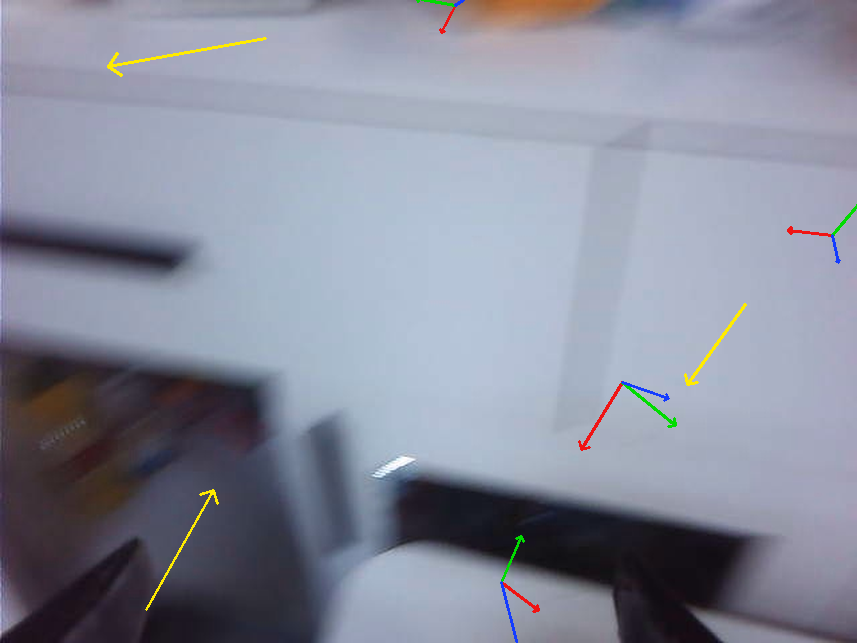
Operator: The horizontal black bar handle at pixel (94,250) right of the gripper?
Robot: No
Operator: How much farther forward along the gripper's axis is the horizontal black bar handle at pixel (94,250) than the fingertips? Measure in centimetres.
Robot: 26.9
